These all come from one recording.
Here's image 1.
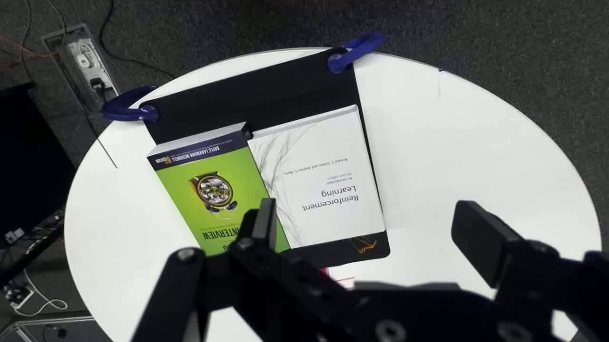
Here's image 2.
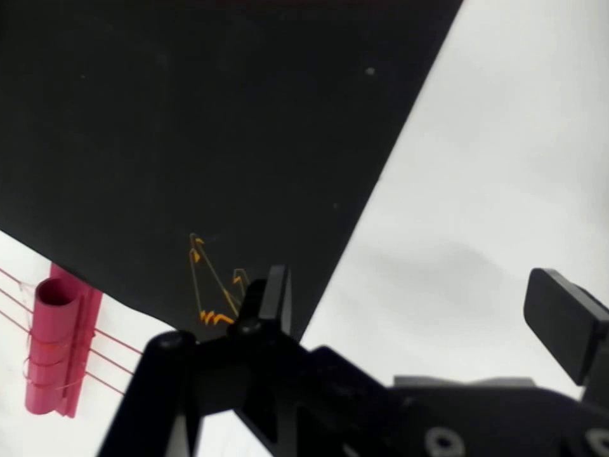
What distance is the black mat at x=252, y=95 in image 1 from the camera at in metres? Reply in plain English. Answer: 0.534 m from the camera.
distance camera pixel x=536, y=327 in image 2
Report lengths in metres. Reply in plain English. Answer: Depth: 0.150 m.
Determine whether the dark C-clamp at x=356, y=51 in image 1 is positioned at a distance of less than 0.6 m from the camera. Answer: yes
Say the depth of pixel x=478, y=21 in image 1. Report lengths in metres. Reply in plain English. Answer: I'd say 1.105 m.
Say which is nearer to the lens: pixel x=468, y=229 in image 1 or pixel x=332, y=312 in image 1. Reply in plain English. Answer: That would be pixel x=332, y=312 in image 1.
